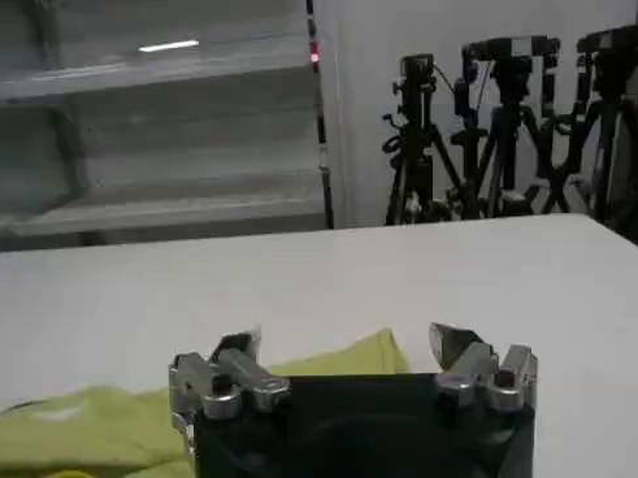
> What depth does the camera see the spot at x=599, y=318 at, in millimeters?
Approx. 361 millimeters.
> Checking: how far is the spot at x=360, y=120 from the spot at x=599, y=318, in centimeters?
Approx. 129.3 centimeters.
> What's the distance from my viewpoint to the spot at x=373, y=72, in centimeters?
Approx. 151.1 centimeters.
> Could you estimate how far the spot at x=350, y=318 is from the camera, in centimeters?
Approx. 41.3 centimeters.
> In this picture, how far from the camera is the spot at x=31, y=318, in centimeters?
Approx. 49.2 centimeters.
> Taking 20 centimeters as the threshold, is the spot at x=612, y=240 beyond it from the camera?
Yes.
